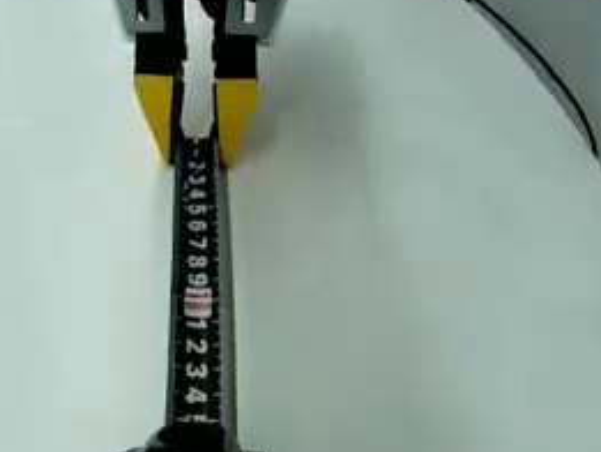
**So how far away from us is the spot at pixel x=560, y=190 in this picture?**
30.3 centimetres.

**Which is the far one, the spot at pixel x=505, y=167 or the spot at pixel x=549, y=121?**
The spot at pixel x=549, y=121.

**Can you tell me whether the spot at pixel x=383, y=3 or the spot at pixel x=445, y=261 is closer to the camera?**
The spot at pixel x=445, y=261.

